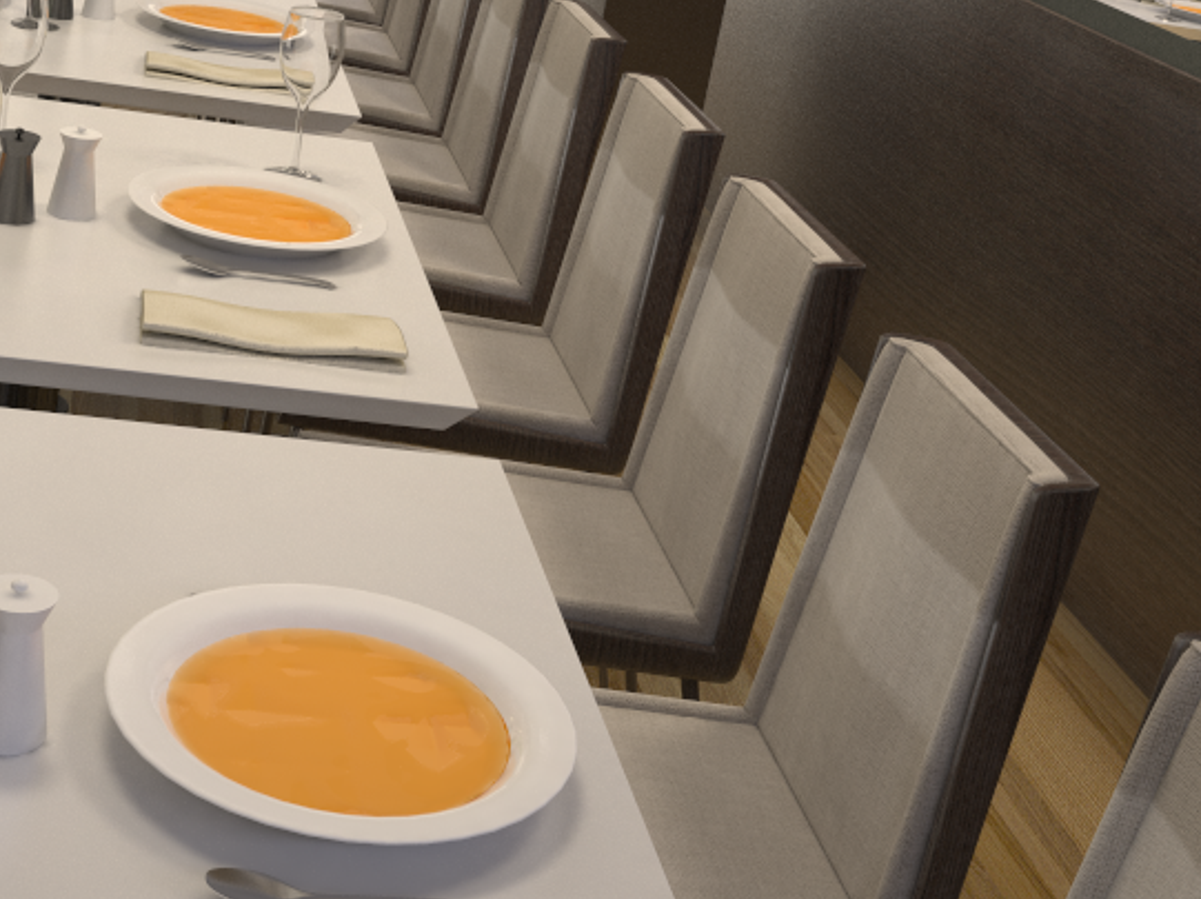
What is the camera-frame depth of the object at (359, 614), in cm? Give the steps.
Edges: (106, 667), (573, 762)
Physical span parallel to the image plane ≈ 32.3 cm
Apparent span = √((573 - 106)² + (762 - 667)²) = 477 px
Focal length ≈ 1970 px
Distance from the camera = focal length · physical span / apparent span = 1970 · 32.3 / 477 = 133.4 cm
